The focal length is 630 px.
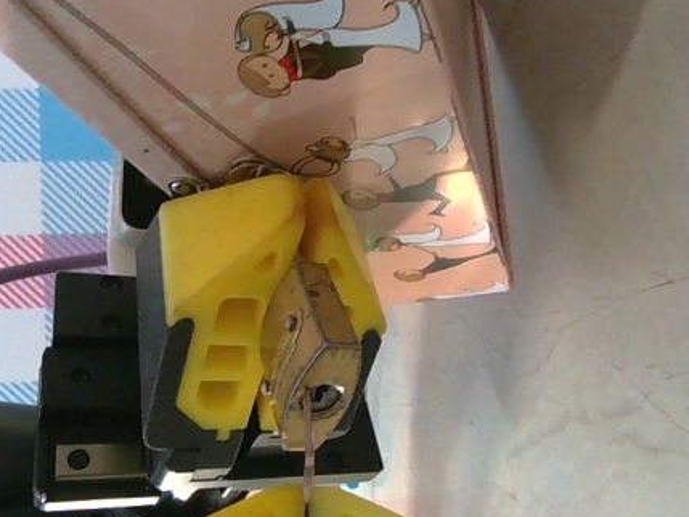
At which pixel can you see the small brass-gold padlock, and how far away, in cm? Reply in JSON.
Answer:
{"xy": [318, 354], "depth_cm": 10.9}

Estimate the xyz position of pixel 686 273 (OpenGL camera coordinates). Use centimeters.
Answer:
(10.1, -0.5, -19.5)

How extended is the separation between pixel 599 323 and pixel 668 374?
0.038 metres

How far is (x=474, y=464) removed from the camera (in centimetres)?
34.7

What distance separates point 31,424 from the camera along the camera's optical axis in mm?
231

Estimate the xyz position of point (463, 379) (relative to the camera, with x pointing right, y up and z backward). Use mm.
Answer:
(67, -69, -359)

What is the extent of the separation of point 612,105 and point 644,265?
2.28 inches

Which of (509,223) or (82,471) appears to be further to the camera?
(509,223)

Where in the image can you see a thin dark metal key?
(307,468)

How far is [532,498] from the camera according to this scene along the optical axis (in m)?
0.286

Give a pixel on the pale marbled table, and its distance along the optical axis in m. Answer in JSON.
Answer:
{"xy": [657, 379], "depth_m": 0.206}

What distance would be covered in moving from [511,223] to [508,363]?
0.066 meters

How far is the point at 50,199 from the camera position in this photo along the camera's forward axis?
0.730 meters

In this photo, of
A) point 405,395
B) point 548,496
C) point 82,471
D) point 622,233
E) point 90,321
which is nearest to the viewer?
point 82,471

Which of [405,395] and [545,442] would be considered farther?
[405,395]

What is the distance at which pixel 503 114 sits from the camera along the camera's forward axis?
0.308m

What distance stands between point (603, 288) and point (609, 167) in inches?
1.68

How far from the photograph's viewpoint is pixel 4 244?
2.351ft

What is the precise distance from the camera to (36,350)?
0.716 m

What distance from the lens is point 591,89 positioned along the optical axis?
239 millimetres
